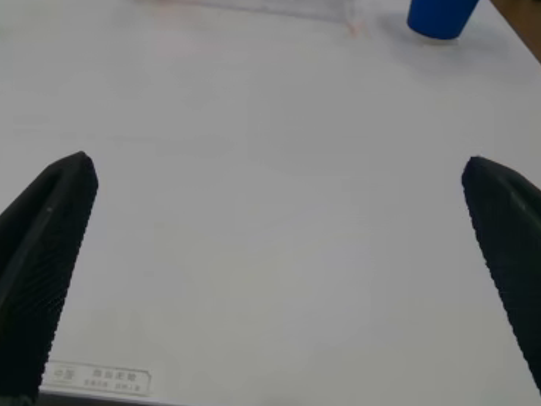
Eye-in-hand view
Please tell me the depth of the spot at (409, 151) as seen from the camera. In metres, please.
0.368
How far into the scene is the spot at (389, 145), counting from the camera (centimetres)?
36.9
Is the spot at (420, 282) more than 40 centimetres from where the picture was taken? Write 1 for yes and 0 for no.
0
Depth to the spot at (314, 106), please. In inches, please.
15.6
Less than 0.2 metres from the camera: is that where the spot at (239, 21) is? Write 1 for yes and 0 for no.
0
